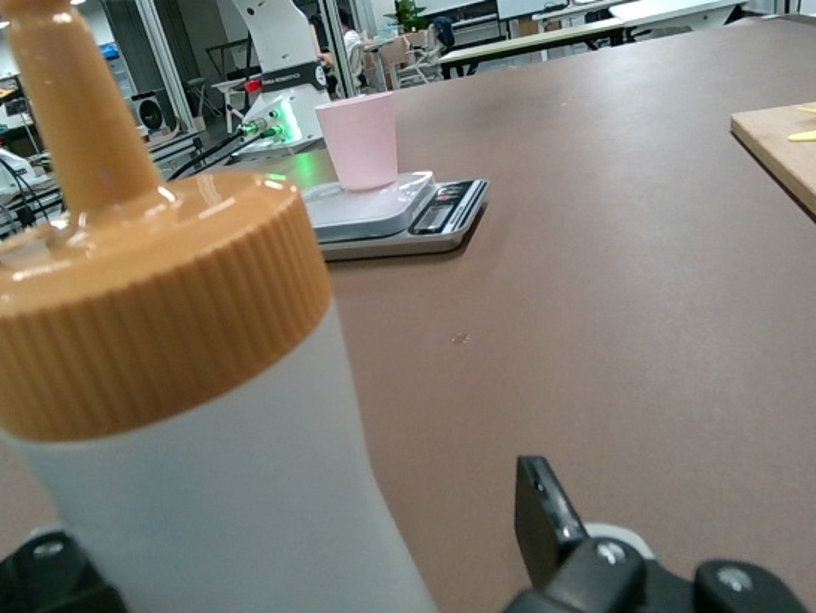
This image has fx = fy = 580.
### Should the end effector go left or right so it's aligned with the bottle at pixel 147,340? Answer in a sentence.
I'm going with left.

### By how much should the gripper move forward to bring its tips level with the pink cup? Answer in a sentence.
The pink cup is 390 millimeters ahead.

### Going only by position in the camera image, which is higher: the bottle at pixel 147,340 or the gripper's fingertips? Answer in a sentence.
The bottle at pixel 147,340 is higher in the camera image.

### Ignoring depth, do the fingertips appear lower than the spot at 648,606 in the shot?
No.

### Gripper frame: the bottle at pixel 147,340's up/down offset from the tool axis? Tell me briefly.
Just 61 millimeters up.

